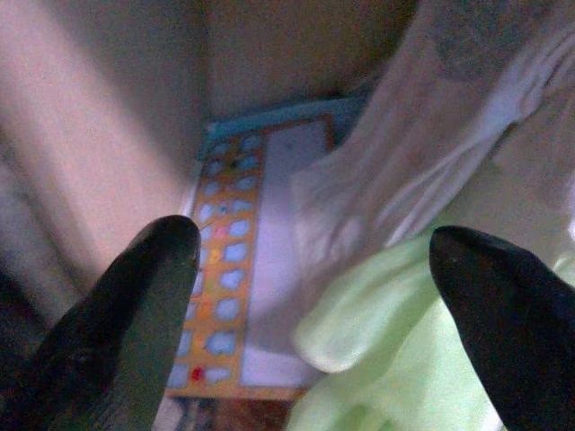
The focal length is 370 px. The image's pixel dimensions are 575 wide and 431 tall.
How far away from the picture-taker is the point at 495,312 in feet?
0.242

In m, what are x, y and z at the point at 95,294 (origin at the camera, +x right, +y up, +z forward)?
(-0.035, -0.014, 0.065)

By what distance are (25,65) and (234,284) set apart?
0.289 metres

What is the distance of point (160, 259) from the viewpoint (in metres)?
0.076

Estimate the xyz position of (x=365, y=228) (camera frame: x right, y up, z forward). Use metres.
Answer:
(0.072, -0.013, 0.358)

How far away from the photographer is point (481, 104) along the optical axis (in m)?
0.232

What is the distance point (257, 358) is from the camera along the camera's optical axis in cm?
37.3

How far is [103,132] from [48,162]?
61 mm

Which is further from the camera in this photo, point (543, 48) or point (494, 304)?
point (543, 48)

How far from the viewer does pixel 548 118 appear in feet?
0.636

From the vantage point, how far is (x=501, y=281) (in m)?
0.072

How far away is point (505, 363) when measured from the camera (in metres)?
0.072

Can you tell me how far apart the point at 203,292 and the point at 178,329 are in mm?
354

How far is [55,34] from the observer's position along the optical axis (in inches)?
8.41

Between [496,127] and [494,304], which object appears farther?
[496,127]

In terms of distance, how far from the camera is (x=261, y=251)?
17.06 inches

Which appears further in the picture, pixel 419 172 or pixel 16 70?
pixel 419 172

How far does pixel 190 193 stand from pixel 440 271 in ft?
1.462

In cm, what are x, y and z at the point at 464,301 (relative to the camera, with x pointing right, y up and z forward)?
(4.1, -2.0, 8.6)

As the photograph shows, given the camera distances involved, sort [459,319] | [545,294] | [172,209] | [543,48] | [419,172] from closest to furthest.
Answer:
1. [545,294]
2. [459,319]
3. [543,48]
4. [419,172]
5. [172,209]

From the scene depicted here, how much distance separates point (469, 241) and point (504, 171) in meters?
0.165

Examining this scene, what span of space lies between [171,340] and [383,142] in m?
0.332

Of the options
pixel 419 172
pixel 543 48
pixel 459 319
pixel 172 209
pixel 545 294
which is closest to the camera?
pixel 545 294
